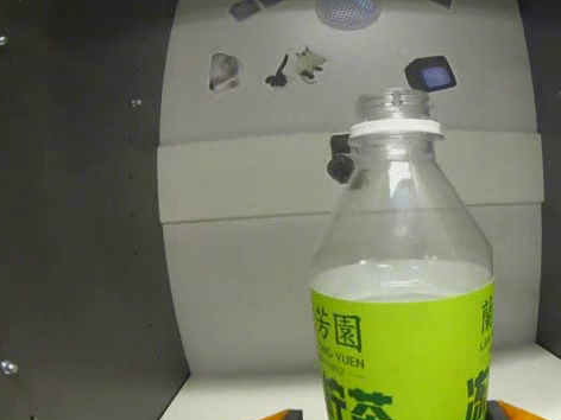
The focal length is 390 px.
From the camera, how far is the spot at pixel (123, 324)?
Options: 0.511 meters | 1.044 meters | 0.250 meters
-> 0.250 meters
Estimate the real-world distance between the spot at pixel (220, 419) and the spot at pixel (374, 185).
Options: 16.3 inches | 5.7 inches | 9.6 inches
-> 9.6 inches
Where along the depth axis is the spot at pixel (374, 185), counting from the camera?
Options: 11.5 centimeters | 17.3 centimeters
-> 11.5 centimeters
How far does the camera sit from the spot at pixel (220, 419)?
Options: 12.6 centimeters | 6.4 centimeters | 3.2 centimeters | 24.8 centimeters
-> 24.8 centimeters
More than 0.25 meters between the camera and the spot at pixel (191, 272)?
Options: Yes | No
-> Yes
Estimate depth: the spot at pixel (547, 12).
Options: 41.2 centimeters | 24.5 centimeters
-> 24.5 centimeters
